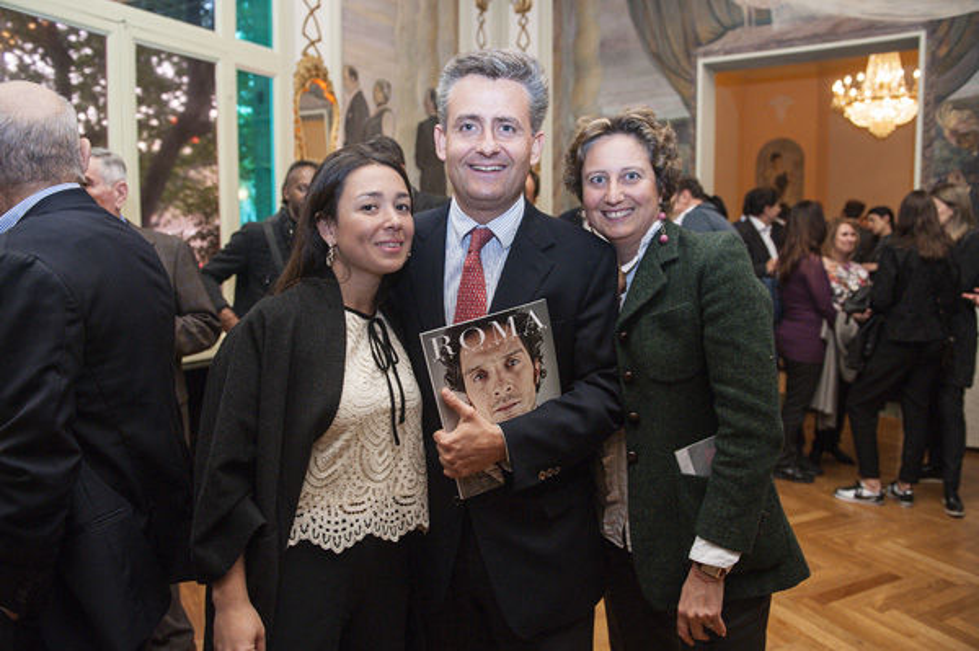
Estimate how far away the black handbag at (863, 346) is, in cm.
522.3
